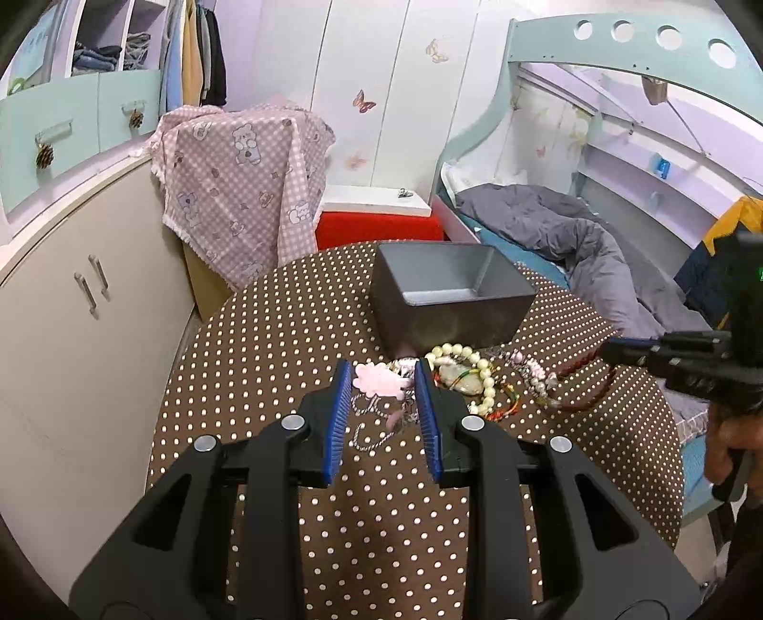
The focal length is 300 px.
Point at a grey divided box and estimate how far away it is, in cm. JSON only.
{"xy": [459, 306], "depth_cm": 23.0}
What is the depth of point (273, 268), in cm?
95.8
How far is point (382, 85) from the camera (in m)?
1.270
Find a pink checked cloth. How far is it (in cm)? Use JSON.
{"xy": [242, 179], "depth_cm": 78.8}
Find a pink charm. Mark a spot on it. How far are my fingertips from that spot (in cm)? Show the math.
Where the fingertips would meet: pixel (382, 371), depth ≈ 13.1 cm
Pink charm: pixel (377, 379), depth ≈ 12.9 cm
Forward = object depth − fingertip depth = 12.9 − 13.1 = -0.2 cm
Right of the fingertips ≈ -0.2 cm
Down from the fingertips ≈ 0.4 cm
Straight-line distance = √(forward² + right² + down²) = √((-0.2)² + (-0.2)² + 0.4²) = 0.5 cm
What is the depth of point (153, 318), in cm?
72.2
